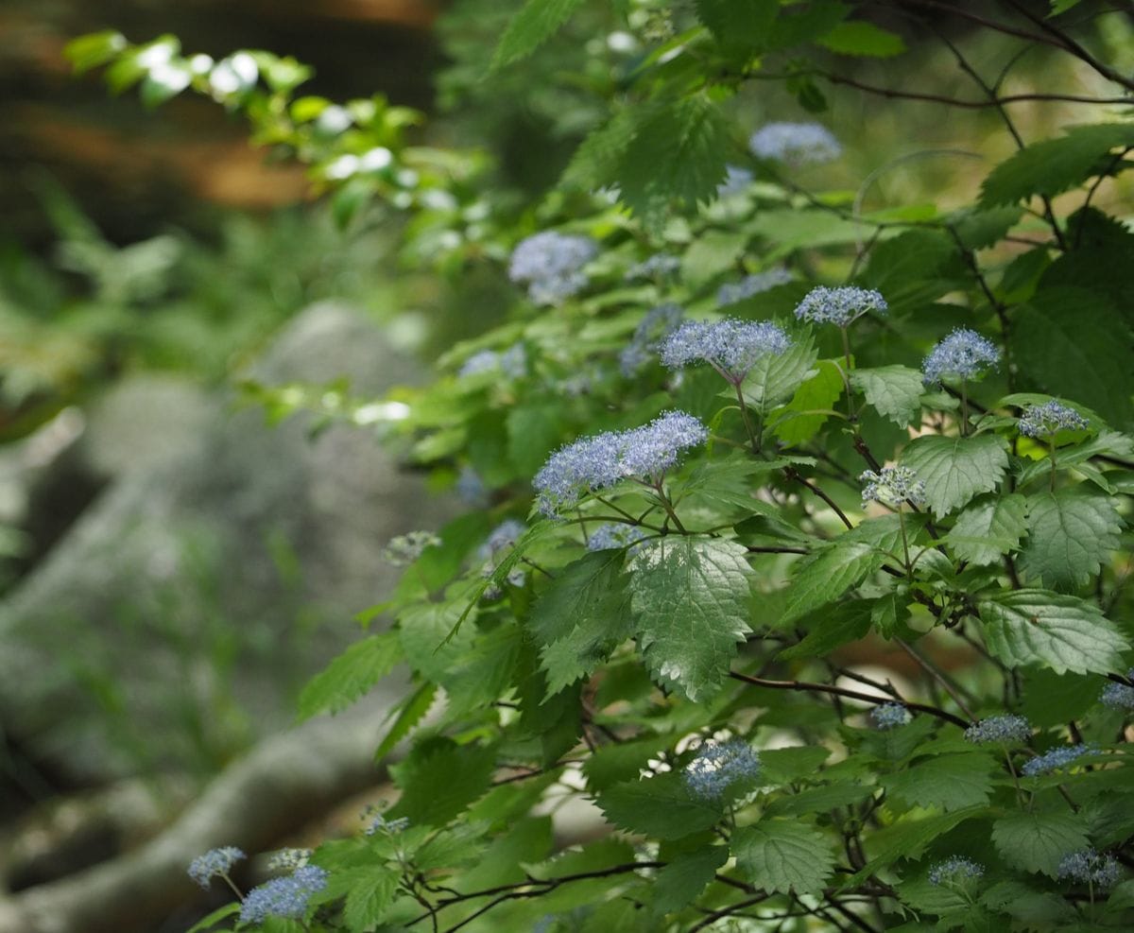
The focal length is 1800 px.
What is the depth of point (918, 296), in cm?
95.7
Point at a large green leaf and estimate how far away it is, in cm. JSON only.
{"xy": [691, 610], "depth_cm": 72.1}
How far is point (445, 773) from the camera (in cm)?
90.8
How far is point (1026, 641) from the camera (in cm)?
73.4
